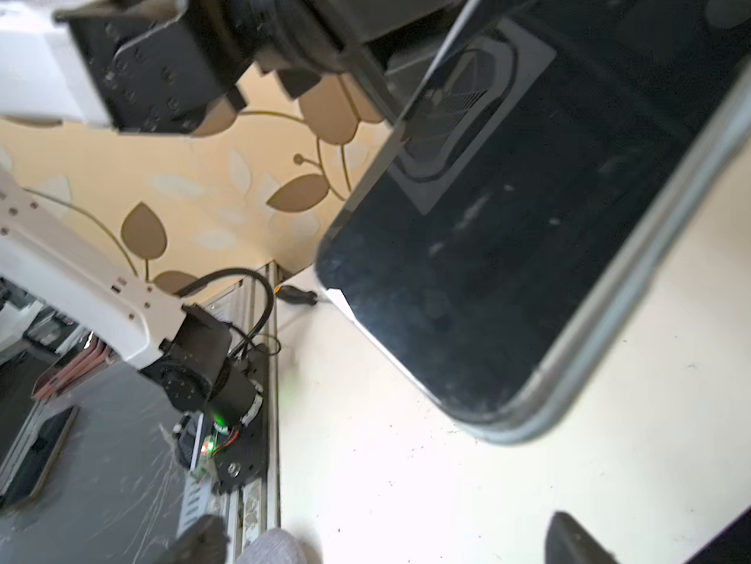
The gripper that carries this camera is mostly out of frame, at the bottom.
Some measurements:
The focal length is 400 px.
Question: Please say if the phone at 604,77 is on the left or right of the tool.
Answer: Right

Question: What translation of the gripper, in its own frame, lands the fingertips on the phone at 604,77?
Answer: 0.045 m to the right; 0.090 m up; 0.028 m forward

